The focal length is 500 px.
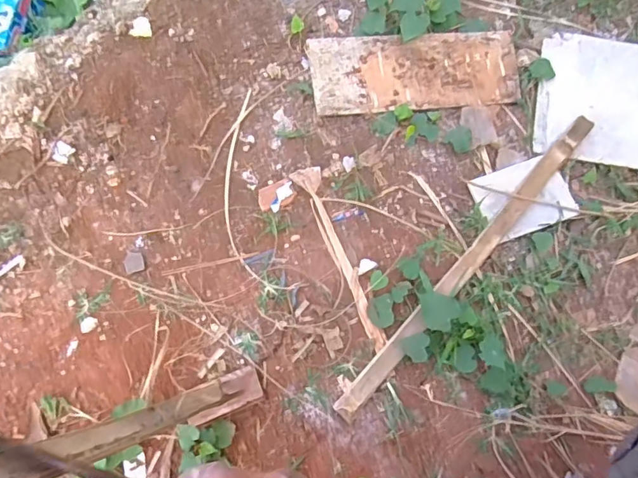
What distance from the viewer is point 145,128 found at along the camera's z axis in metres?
0.85

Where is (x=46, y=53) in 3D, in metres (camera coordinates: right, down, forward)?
(-0.464, -0.318, 0.878)

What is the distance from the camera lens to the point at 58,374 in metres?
0.75

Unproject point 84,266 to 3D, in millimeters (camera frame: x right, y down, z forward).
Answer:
(-364, 43, 797)

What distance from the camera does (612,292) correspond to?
32.26 inches

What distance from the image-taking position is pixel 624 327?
2.633 ft

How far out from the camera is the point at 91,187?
839mm

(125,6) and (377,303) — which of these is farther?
(125,6)

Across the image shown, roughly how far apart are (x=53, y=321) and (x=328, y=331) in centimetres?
41.7

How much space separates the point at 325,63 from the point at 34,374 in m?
0.66

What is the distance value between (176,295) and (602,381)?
681 millimetres

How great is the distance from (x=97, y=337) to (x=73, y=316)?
0.172ft

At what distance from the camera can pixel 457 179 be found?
861mm

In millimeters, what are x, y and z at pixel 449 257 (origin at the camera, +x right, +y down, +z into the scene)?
(216, 31, 826)

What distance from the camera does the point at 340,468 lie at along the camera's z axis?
0.72 meters

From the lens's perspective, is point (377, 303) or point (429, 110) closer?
point (377, 303)

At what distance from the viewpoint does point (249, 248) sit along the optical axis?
81.9cm

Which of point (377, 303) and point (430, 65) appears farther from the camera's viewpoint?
point (430, 65)

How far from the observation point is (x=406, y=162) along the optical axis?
0.87m

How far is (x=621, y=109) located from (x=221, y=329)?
2.555ft

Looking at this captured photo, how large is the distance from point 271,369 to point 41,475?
456 mm
